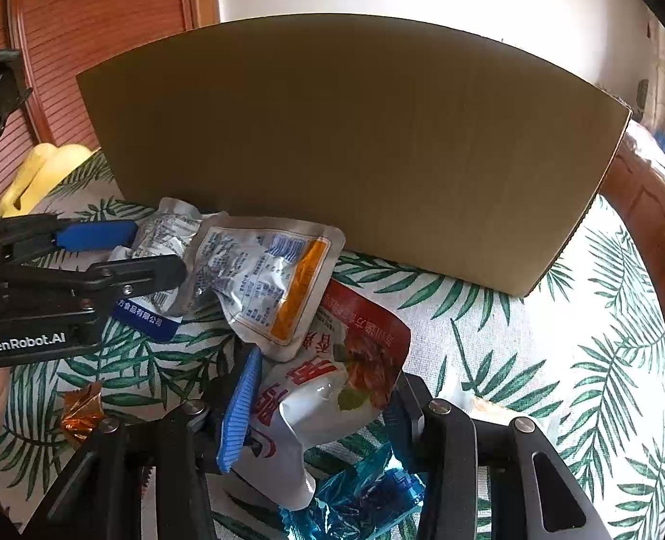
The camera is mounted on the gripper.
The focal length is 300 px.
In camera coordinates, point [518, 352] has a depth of 0.128 metres.
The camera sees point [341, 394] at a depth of 0.096 metres.
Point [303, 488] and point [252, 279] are 0.088 metres apart.
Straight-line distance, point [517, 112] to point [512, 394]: 0.122 metres.
